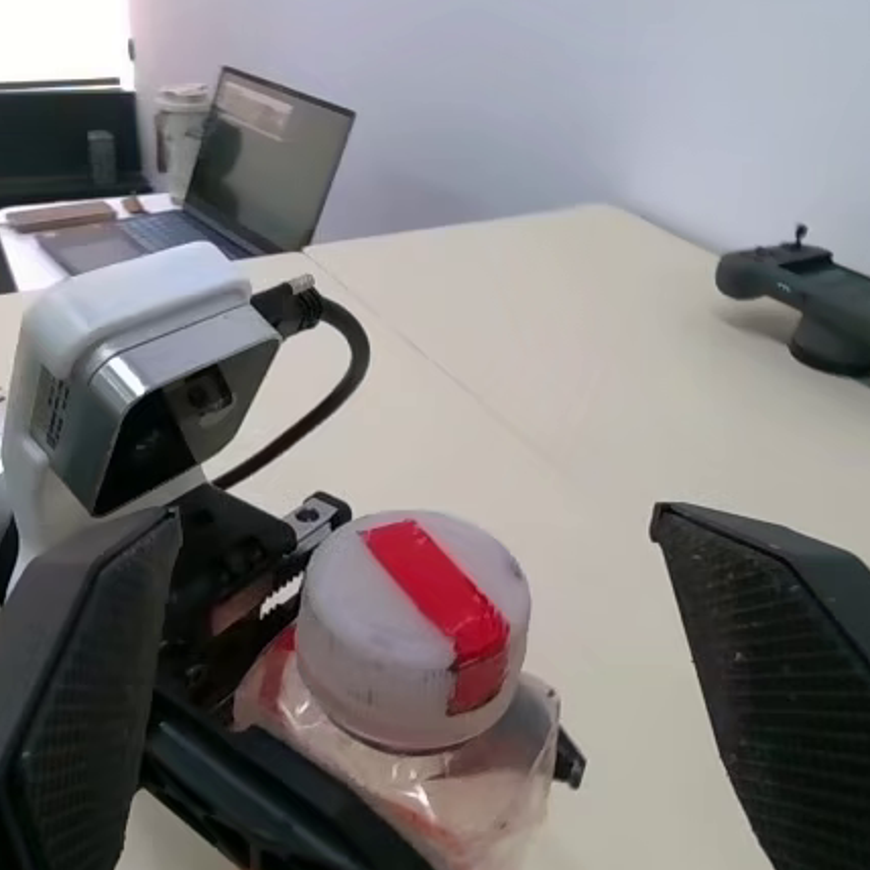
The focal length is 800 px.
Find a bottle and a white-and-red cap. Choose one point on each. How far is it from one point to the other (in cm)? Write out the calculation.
Bottle: pixel (395, 686), depth ≈ 11.8 cm
White-and-red cap: pixel (417, 604), depth ≈ 12.2 cm
Difference across the image ≈ 1.2 cm
Depth difference = 12.2 - 11.8 = 0.4 cm
Total distance = √(difference across the image² + depth difference²) = √(1.2² + 0.4²) = 1.3 cm
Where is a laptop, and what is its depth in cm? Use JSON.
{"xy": [273, 143], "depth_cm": 109.0}
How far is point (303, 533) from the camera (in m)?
0.20
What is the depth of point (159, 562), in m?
0.09
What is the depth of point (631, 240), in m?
0.81
